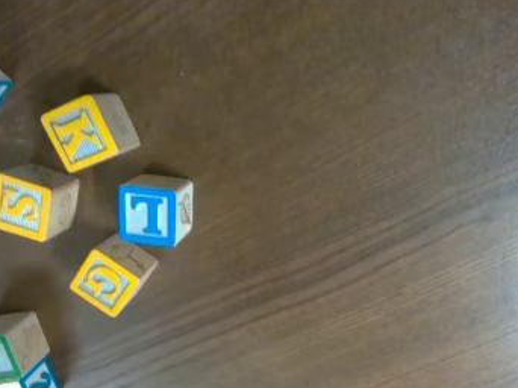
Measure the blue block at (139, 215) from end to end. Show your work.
Physical size: about 3.0 cm
Edges: (118, 213), (176, 219)
Size in pixels = sqrt((176 - 118)^2 + (219 - 213)^2) = 58 px
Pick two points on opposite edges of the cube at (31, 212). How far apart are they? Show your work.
Physical size: about 4.0 cm
Edges: (28, 238), (39, 166)
Size in pixels = sqrt((39 - 28)^2 + (238 - 166)^2) = 73 px
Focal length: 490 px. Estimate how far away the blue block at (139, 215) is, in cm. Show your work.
Distance from the camera = focal length * physical size / size in pixels = 490 * 3.0 / 58 = 25.3 cm
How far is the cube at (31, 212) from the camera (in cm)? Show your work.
Distance from the camera = focal length * physical size / size in pixels = 490 * 4.0 / 73 = 26.8 cm
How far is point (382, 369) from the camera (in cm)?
31.0
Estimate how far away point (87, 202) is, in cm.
28.6
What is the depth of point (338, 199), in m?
0.276
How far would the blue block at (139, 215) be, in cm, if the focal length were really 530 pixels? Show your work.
Distance from the camera = focal length * physical size / size in pixels = 530 * 3.0 / 58 = 27.4 cm
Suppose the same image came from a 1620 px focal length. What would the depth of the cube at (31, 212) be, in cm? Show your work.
Distance from the camera = focal length * physical size / size in pixels = 1620 * 4.0 / 73 = 88.8 cm
